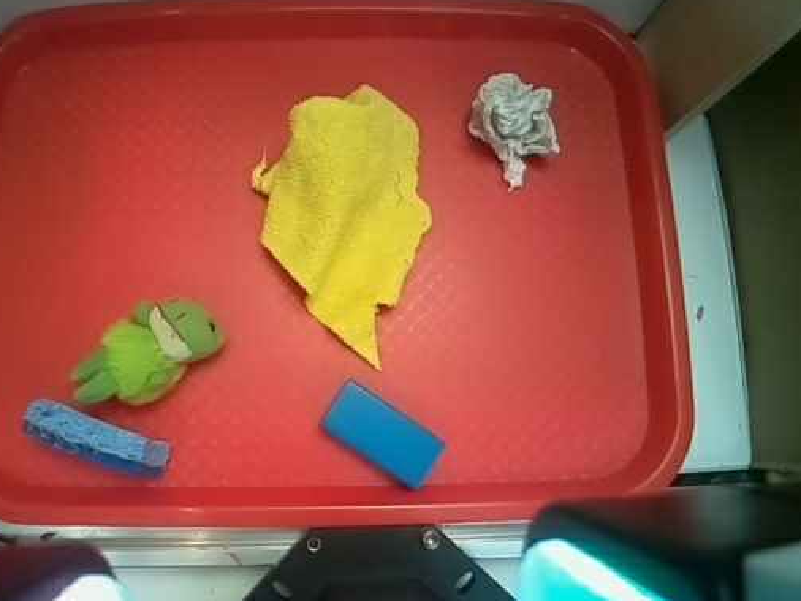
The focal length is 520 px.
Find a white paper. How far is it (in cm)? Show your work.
Position in the image: (515, 124)
Edges: (488, 79), (542, 155)
Size in the image = √((542 - 488)² + (155 - 79)²) = 93 px
Actual size ≈ 5.4 cm
Depth = focal length × actual size / size in the image = 520 × 5.4 / 93 = 30.2 cm
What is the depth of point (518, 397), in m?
0.294
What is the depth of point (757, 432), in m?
0.291
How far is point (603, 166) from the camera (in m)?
0.309
